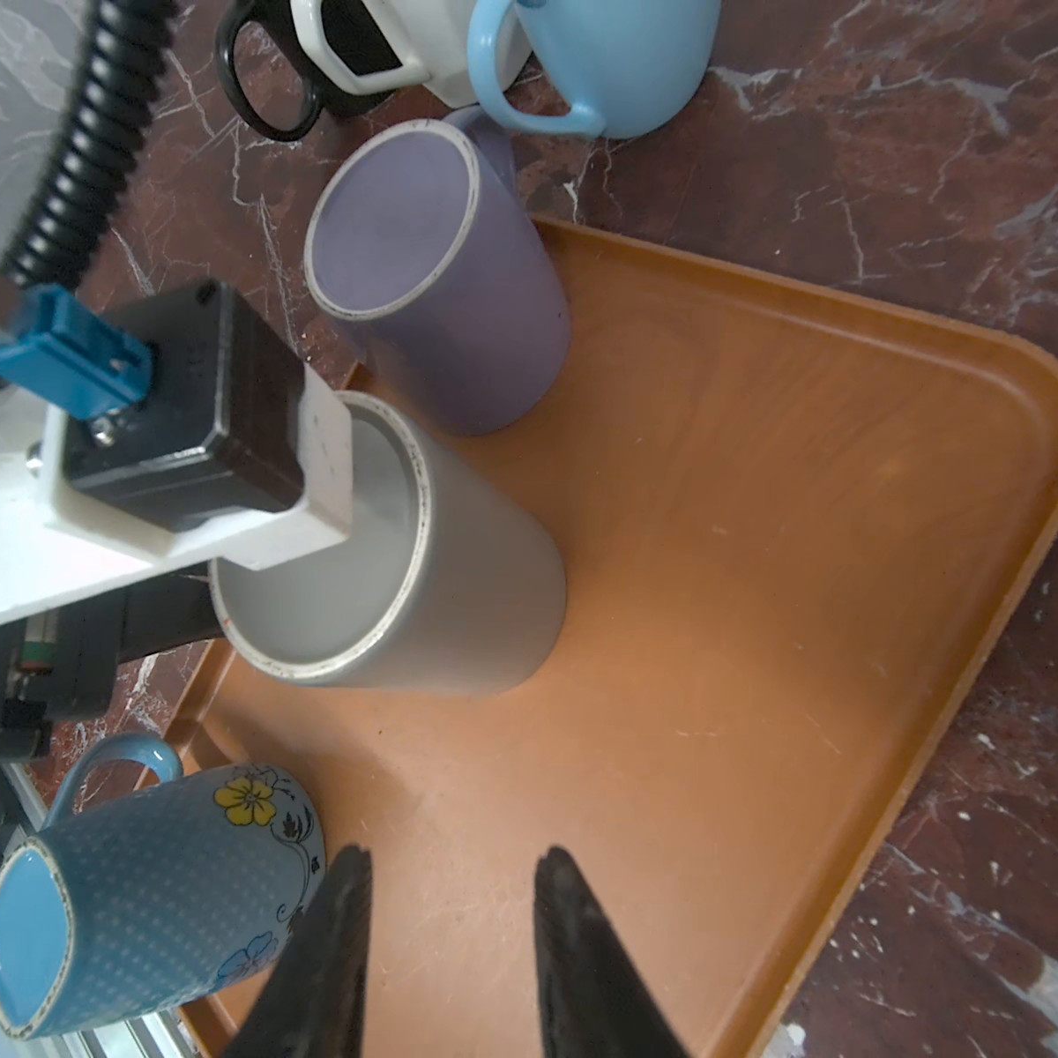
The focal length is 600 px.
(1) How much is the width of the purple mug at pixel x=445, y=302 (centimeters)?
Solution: 8.4
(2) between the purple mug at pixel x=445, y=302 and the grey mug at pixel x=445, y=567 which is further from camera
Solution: purple mug
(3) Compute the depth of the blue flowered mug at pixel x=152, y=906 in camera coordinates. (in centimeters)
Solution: 20.2
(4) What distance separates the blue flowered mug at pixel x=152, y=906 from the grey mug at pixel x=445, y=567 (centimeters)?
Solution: 15.6
